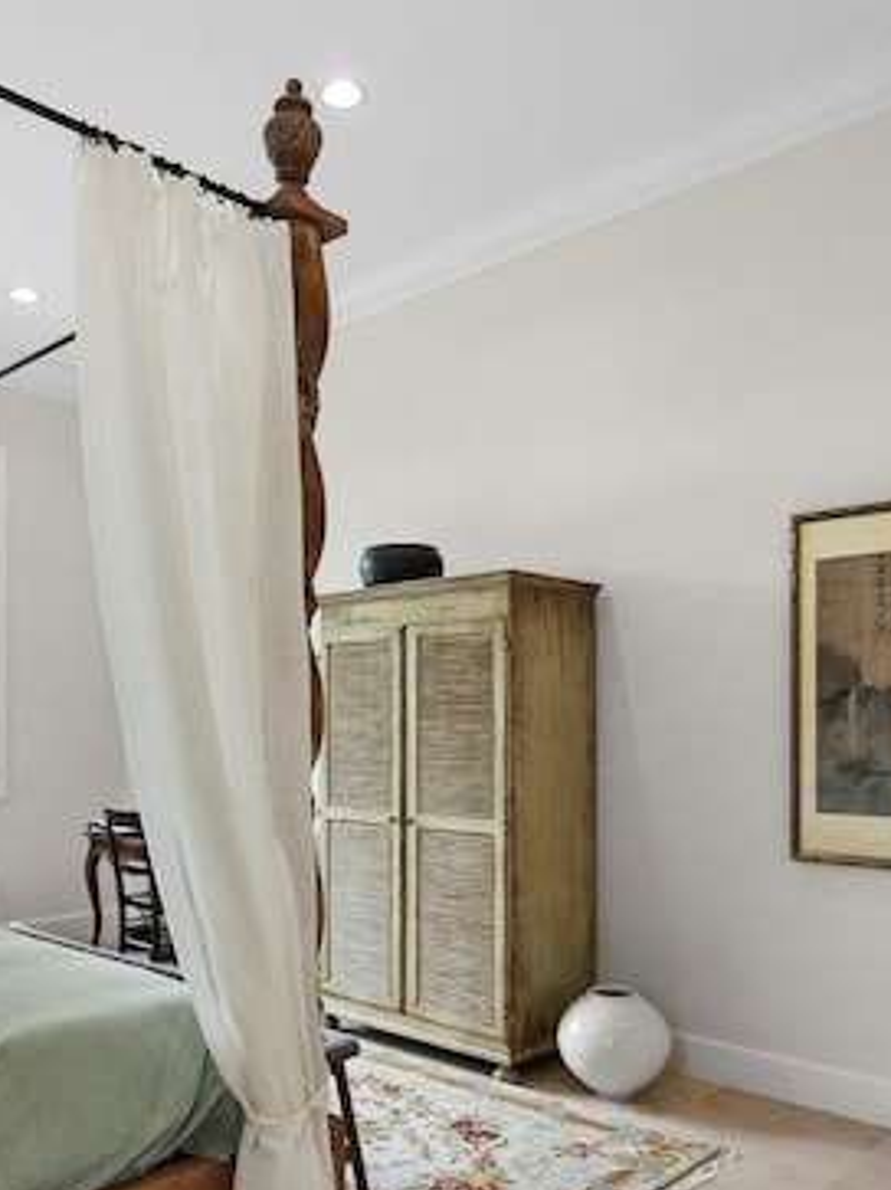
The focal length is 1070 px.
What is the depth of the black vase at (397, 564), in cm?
417.2
